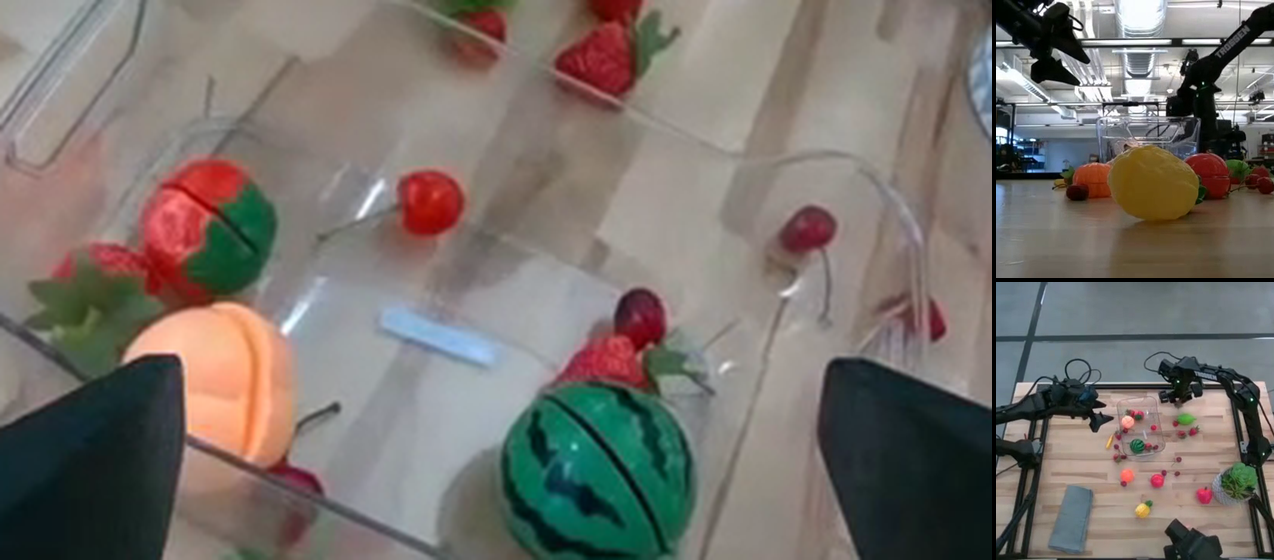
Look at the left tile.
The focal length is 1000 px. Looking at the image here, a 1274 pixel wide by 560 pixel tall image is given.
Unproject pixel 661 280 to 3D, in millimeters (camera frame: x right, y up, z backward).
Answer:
(67, 0, -416)

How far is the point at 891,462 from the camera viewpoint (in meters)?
0.10

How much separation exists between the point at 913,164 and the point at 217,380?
377mm

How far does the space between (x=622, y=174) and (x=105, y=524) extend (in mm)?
370

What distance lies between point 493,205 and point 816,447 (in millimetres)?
158

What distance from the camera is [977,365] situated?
1.501 ft

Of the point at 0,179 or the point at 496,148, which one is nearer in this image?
the point at 0,179

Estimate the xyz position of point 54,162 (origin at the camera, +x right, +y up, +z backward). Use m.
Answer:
(-0.158, 0.042, -0.342)

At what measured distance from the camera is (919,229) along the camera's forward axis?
19.17 inches

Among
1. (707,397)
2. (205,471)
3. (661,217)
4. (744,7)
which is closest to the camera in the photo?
(205,471)

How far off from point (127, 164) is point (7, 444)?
0.968 ft

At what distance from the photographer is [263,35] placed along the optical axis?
402mm

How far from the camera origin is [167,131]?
36.5 cm

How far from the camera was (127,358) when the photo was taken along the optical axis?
0.28 metres

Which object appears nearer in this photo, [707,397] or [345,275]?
[345,275]

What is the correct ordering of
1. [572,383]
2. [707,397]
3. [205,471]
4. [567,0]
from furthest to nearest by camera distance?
[567,0] → [707,397] → [572,383] → [205,471]

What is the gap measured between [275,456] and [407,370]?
74mm

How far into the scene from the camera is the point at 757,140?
1.568ft

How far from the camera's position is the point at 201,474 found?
28.0 cm

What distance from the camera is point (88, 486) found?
80 mm

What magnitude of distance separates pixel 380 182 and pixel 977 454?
0.32 metres

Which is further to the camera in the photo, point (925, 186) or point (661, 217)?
point (925, 186)

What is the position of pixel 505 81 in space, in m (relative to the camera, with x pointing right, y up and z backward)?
(0.003, 0.088, -0.438)
